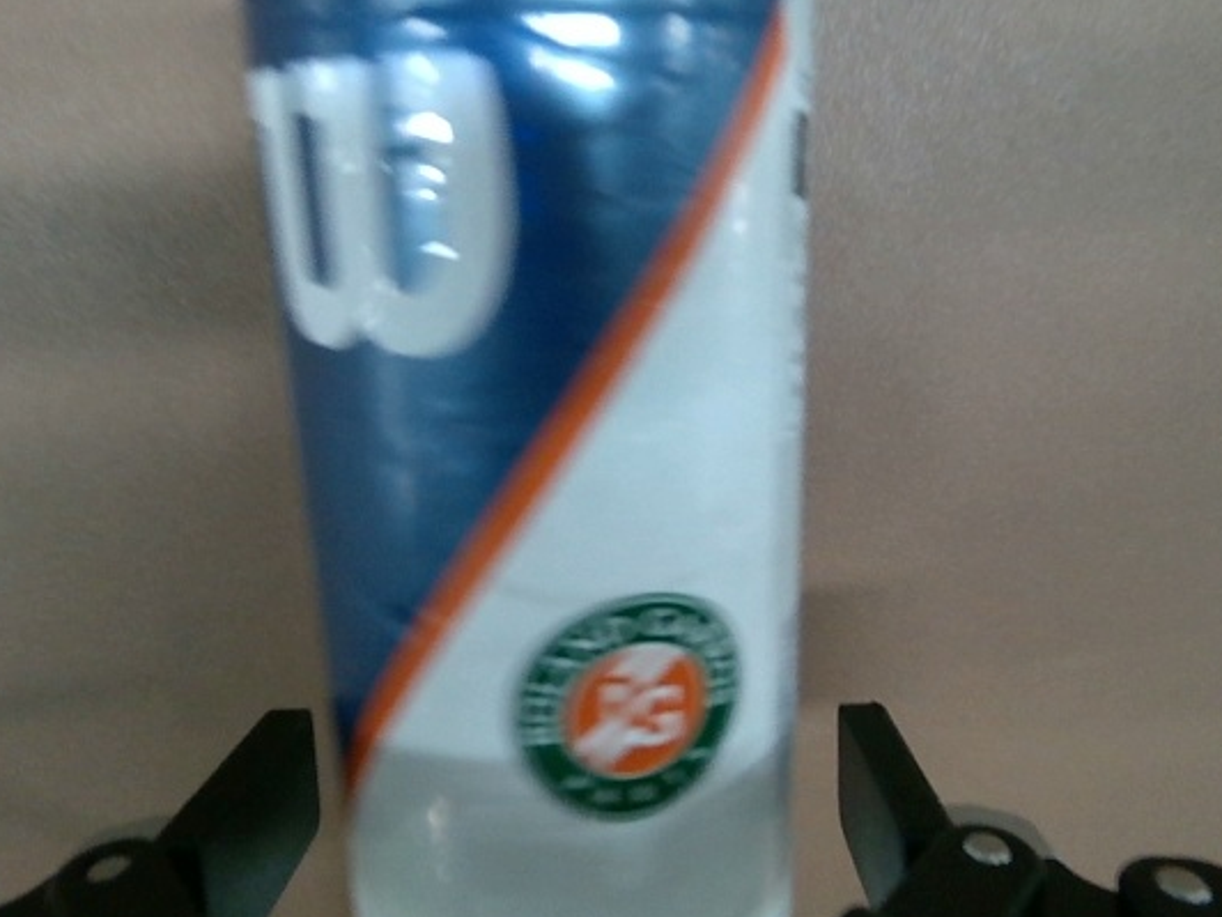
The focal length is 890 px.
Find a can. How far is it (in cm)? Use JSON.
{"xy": [531, 51], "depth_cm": 9.2}
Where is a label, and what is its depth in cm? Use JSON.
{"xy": [628, 695], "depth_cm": 11.3}
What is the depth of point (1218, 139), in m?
0.164
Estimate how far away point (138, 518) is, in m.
0.170
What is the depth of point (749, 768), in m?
0.124
